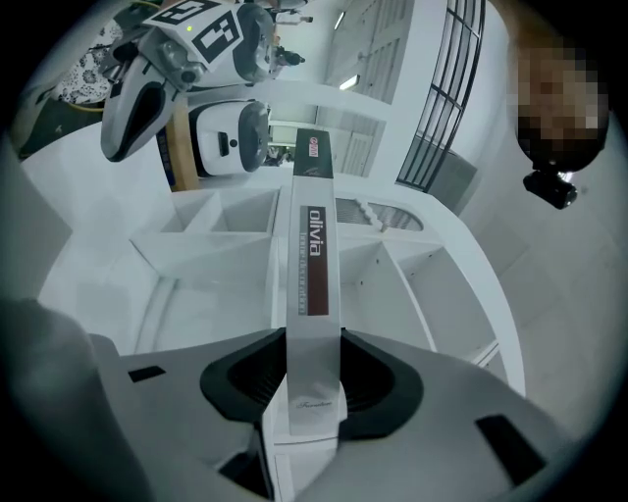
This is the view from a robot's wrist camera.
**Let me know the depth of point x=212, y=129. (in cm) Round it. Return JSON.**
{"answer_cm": 67}

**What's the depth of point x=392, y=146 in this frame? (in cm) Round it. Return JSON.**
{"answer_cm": 164}

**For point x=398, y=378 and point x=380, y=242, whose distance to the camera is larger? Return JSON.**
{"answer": "point x=380, y=242"}

